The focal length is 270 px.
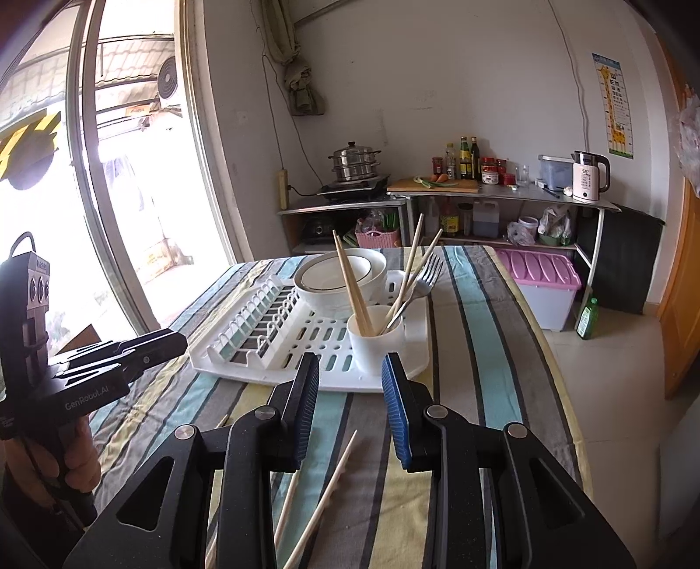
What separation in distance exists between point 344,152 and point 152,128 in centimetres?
257.5

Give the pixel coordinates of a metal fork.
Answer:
(427, 269)

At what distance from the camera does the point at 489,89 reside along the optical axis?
3.420ft

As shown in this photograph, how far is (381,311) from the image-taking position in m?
0.34

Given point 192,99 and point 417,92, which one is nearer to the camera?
point 192,99

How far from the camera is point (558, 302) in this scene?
3.448 feet

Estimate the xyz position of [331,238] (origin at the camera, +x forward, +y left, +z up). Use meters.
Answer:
(1.551, 0.098, 0.323)

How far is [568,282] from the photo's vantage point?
39.06 inches

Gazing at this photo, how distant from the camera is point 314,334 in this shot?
42.2cm

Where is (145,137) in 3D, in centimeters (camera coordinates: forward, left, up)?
(202.5, 232.7, 178.9)

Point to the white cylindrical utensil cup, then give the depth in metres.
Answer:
(375, 344), 0.293 metres

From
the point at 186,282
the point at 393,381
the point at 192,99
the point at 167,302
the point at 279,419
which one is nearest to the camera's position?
the point at 279,419

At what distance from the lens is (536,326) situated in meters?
0.34

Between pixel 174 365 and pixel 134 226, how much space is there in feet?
8.78

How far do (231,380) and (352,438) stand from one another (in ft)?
0.68

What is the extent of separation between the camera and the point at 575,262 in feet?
3.81

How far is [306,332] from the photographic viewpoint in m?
0.43

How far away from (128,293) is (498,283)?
1245mm
